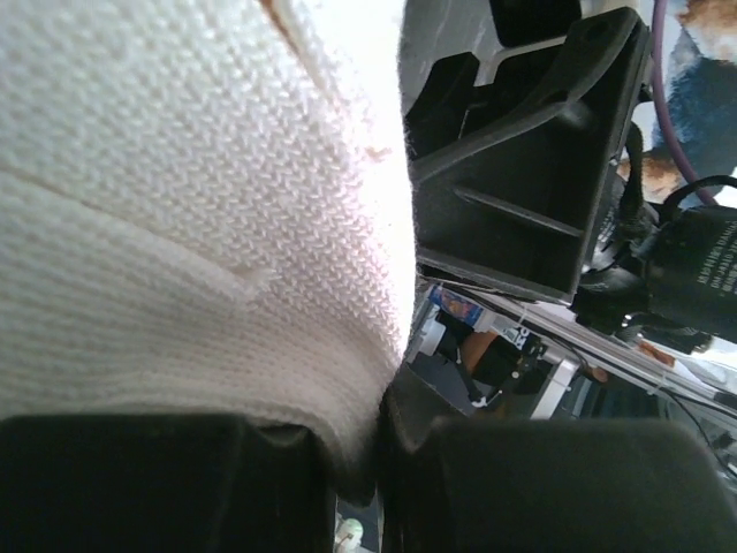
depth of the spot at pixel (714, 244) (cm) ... 18.8
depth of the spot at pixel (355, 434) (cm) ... 8.1
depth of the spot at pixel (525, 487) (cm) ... 3.1
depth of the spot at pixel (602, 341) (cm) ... 71.9
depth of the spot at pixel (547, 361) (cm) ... 78.4
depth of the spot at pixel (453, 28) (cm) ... 25.5
